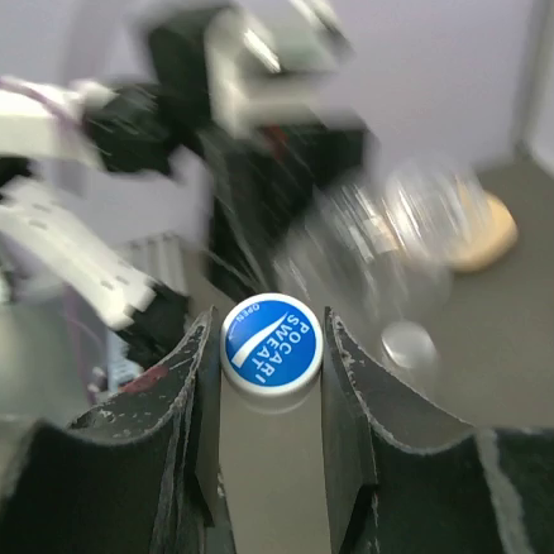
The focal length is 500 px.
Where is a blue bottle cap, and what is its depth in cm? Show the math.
Location: (271, 332)
Edges: (271, 294), (271, 405)
Apparent size = 405 − 294 = 111 px
True size ≈ 2.9 cm
Distance from the camera = focal length × true size / apparent size = 500 × 2.9 / 111 = 13.1 cm
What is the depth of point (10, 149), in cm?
44.6
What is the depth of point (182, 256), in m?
0.892
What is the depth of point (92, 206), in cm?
85.5
